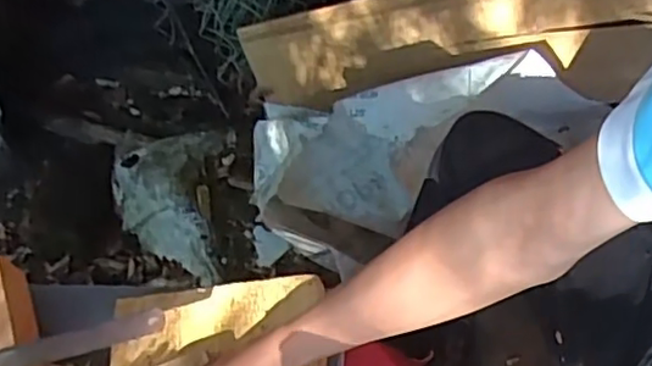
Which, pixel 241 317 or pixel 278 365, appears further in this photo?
pixel 241 317

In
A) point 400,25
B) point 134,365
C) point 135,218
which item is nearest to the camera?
point 134,365

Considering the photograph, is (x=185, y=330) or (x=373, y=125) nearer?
(x=185, y=330)

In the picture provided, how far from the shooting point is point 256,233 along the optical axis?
111.3 cm

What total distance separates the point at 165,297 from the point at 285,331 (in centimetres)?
17.6

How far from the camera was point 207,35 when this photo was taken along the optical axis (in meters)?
1.325

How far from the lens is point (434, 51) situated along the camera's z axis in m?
1.006

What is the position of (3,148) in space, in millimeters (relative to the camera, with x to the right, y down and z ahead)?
(-501, -45, 1287)

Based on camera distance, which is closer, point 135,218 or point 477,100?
point 477,100

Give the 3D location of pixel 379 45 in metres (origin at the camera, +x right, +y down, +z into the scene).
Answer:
(0.081, -0.189, 1.033)

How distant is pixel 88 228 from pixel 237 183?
0.809ft

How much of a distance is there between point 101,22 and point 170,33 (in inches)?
4.53

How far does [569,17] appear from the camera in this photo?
0.893 m

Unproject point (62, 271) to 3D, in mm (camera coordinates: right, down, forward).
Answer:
(-398, 145, 1205)

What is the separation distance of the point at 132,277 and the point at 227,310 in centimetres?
65.5

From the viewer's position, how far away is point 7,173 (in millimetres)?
1326

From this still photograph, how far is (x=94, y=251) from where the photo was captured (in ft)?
3.984

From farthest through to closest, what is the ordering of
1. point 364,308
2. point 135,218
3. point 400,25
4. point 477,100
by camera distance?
point 135,218, point 400,25, point 477,100, point 364,308

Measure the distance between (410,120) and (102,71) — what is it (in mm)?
729

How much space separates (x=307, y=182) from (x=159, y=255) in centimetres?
31.8

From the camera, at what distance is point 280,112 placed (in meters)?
1.149

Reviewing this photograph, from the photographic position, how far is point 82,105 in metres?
1.404

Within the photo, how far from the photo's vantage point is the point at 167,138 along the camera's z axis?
126.6 centimetres
